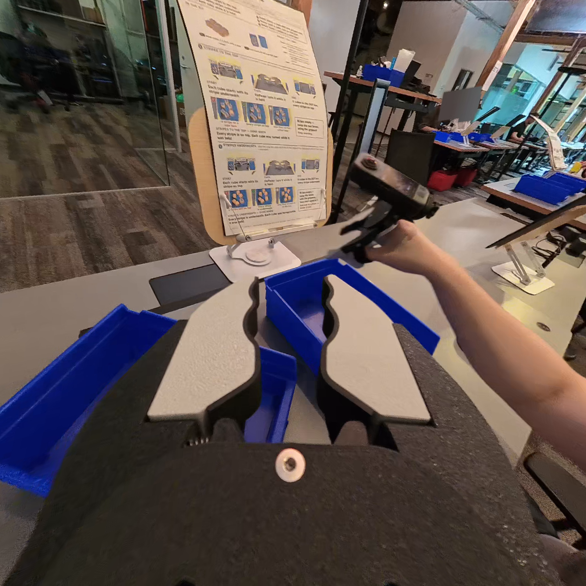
How far does the spot at <66, 135> lie from the point of view of this shot? A rough figure will do.
3.2m

What's the distance to the spot at <243, 227> from the camera position? A rough figure will do.
0.5m

Tell me the distance from the viewpoint to the spot at <88, 152>. A rough figure will do.
3.0m

Check whether the distance from the camera to the spot at <49, 13> exceeds 9m.
no

Estimate depth: the spot at <134, 128>. A rough figure will do.
3.9m

